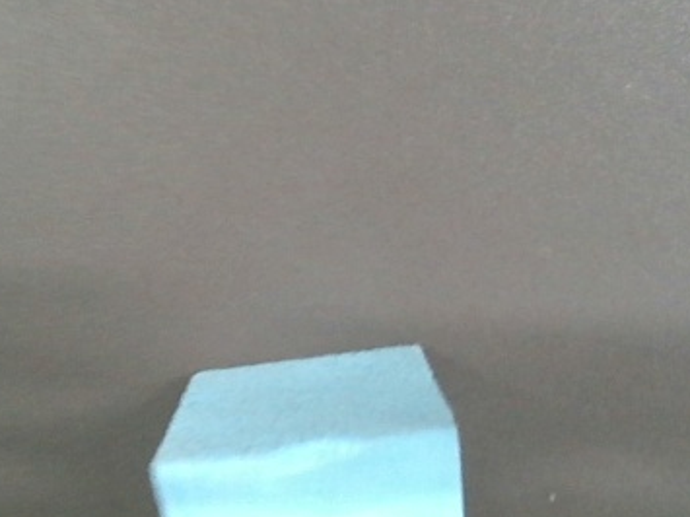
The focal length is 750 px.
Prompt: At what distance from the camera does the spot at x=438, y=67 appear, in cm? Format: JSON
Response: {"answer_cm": 18.5}

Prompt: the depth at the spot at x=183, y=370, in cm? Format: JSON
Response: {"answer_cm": 19.2}

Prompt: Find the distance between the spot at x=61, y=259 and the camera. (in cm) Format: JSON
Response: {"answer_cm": 18.5}

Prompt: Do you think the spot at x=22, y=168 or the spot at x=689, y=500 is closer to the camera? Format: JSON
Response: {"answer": "spot at x=22, y=168"}

